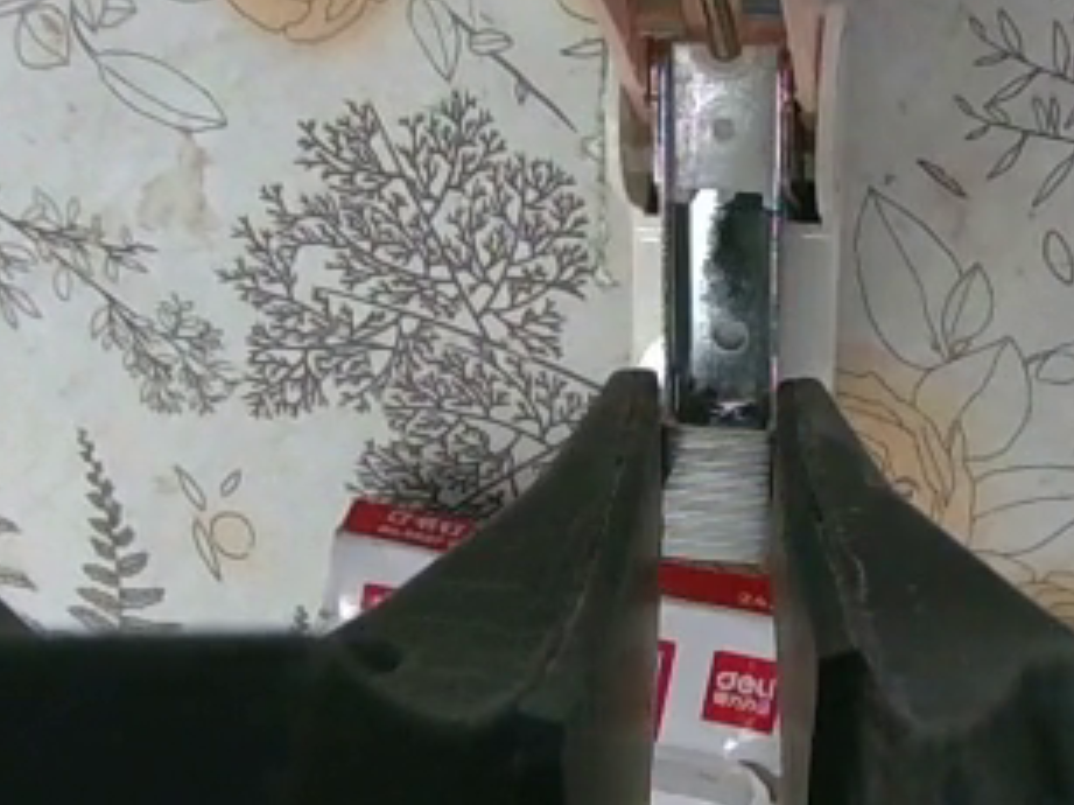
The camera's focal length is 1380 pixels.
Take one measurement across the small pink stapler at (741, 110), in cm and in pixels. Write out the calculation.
True size ≈ 2.9 cm
Edge pixels: (610, 133), (837, 94)
Size in pixels = √((837 − 610)² + (133 − 94)²) = 230 px
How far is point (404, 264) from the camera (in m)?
0.20
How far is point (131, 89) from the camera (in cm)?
19.5
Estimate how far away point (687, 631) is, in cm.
18.5
